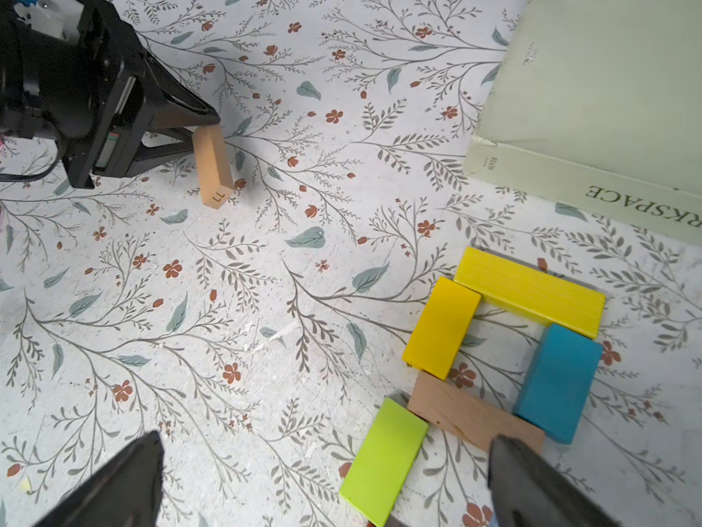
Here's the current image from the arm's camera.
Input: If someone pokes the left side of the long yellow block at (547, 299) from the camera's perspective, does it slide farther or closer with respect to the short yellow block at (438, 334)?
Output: farther
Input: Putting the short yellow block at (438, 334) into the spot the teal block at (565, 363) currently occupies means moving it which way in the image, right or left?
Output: right
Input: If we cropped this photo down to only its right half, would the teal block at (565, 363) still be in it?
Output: yes
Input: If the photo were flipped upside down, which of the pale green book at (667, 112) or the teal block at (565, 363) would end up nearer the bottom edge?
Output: the pale green book
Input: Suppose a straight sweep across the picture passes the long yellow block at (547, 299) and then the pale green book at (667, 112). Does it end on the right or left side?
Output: right
